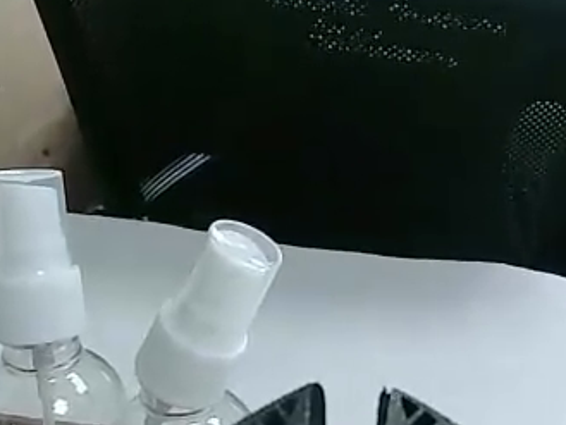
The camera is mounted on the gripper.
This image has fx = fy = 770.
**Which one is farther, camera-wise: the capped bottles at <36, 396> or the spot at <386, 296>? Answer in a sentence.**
Of the pair the capped bottles at <36, 396> and the spot at <386, 296>, the one farther out is the spot at <386, 296>.

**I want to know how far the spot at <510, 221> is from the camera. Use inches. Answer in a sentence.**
The spot at <510, 221> lies at roughly 22.5 inches from the camera.

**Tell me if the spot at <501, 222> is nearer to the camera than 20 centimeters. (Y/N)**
N.

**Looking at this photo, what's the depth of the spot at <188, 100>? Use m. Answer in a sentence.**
The camera is separated from the spot at <188, 100> by 0.580 meters.

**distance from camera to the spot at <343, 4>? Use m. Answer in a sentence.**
From the viewpoint of this photo, the spot at <343, 4> is 0.478 meters away.

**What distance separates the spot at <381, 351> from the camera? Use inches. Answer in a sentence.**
Relative to the camera, the spot at <381, 351> sits at a depth of 15.4 inches.

